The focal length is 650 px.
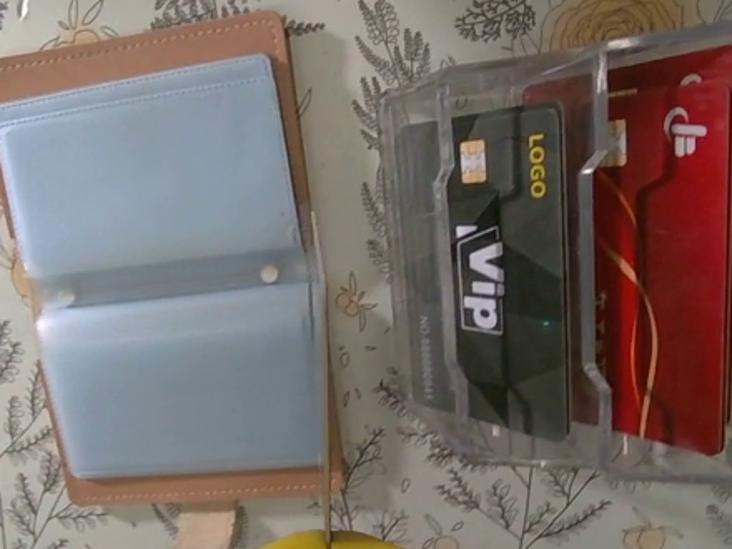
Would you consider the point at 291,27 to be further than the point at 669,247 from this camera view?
Yes

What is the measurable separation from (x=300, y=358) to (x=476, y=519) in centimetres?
8.6

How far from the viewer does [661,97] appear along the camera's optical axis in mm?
154

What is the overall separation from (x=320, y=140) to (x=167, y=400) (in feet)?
0.331

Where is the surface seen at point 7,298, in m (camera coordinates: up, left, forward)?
(-0.009, 0.130, 0.226)

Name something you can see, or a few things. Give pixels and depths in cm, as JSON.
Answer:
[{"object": "black credit card", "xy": [508, 283], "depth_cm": 17.6}, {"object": "red credit card", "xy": [666, 252], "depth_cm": 15.8}, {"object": "thin card", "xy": [325, 416], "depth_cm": 22.0}]

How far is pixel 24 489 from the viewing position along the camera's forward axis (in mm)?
238

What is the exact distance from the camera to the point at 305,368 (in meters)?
0.212

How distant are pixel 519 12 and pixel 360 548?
0.558ft

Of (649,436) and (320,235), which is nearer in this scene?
(649,436)

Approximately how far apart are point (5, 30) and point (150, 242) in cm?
8.6

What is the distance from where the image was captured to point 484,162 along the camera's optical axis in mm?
176

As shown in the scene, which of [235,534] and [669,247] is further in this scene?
[235,534]

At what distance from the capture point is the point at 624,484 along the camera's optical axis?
22.1 cm

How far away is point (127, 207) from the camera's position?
20.7 centimetres

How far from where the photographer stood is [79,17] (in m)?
0.209

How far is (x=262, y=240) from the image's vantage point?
206mm

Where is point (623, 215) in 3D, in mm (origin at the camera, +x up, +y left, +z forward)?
(14, -63, 165)
